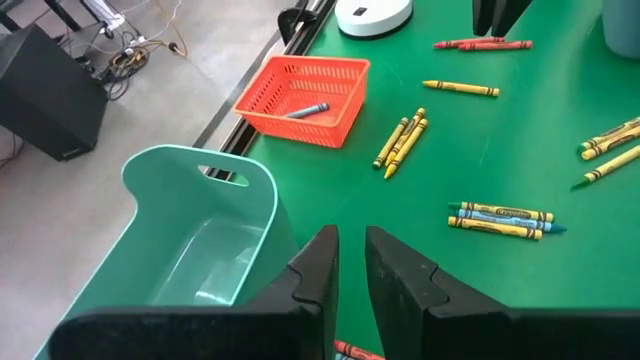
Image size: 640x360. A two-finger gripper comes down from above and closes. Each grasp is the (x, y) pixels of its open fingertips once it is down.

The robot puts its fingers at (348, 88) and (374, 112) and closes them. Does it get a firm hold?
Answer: No

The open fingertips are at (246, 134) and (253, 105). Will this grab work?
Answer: No

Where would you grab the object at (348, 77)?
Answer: [[338, 100], [384, 100]]

